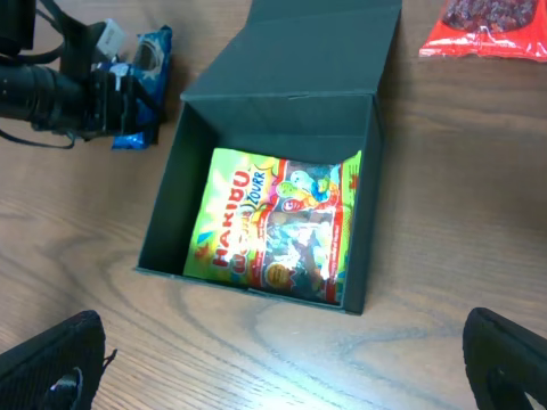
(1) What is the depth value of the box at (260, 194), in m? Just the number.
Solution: 0.391
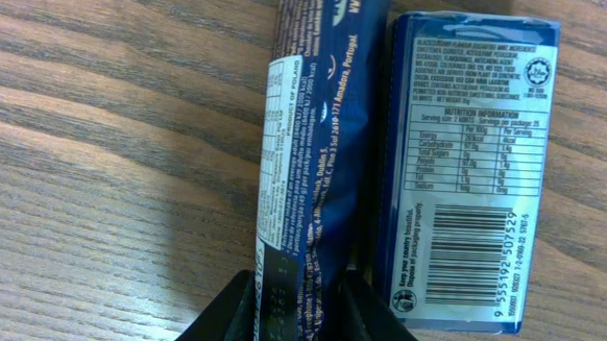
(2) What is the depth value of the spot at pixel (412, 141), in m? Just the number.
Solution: 0.081
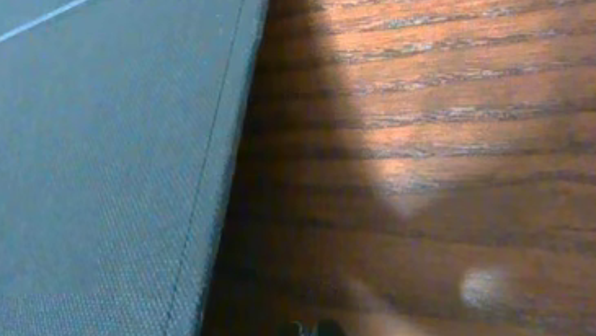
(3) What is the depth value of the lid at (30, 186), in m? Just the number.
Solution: 0.127
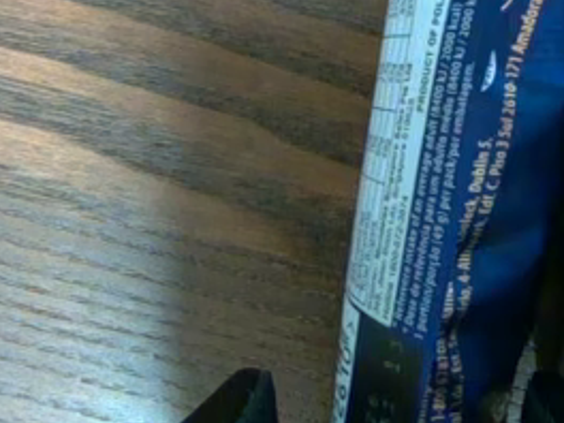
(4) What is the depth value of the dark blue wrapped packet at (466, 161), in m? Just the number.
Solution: 0.079
